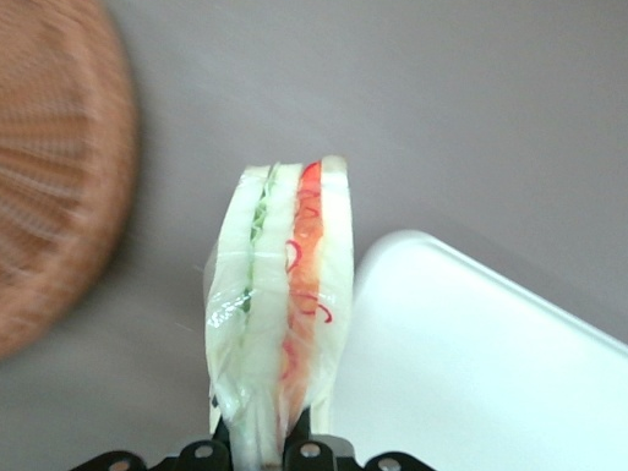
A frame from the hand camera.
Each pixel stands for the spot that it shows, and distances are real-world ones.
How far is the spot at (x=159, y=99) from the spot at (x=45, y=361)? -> 19.7cm
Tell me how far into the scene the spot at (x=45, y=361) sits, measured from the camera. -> 32.3cm
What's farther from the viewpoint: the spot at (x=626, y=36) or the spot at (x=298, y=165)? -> the spot at (x=626, y=36)
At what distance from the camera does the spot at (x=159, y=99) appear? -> 31.7cm
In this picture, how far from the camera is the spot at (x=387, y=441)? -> 34.4cm
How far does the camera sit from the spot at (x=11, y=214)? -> 30.3cm
